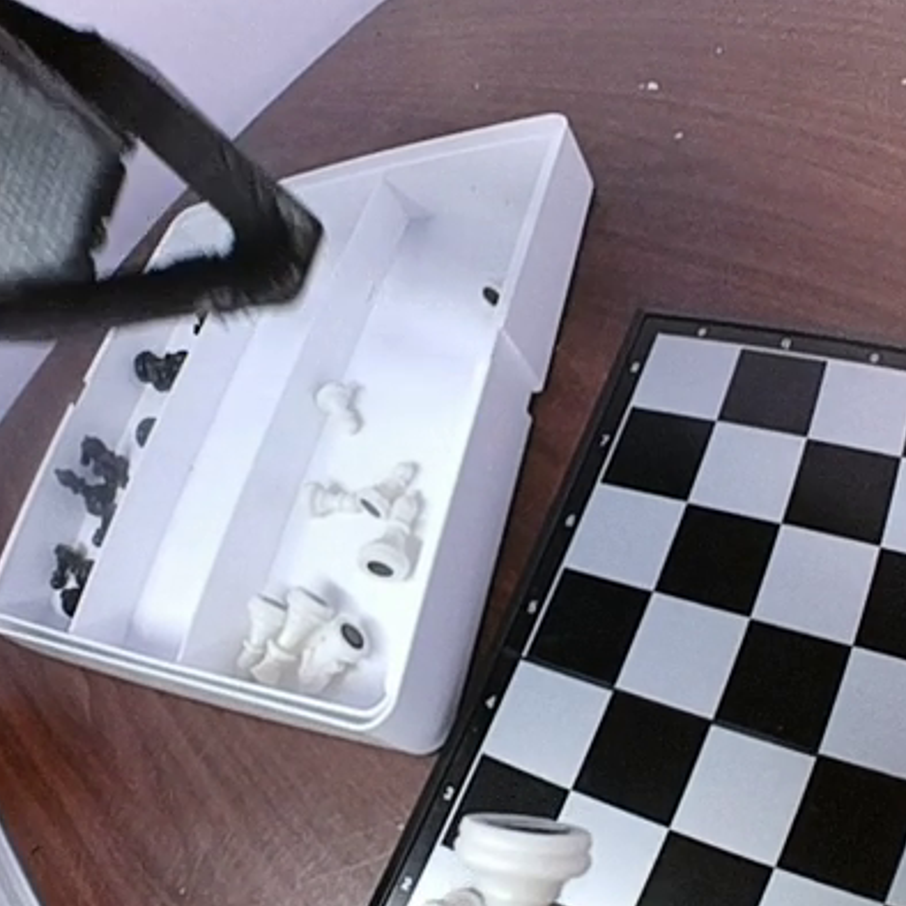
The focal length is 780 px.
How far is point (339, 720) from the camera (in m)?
0.23
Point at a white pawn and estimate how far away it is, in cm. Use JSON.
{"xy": [265, 612], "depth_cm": 29.2}
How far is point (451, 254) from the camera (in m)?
0.37
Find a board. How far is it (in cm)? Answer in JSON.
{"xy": [854, 665], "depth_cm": 19.9}
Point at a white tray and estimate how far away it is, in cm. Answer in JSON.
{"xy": [440, 221], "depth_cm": 38.3}
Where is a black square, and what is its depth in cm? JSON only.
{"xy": [787, 674], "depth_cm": 20.6}
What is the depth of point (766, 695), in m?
0.20
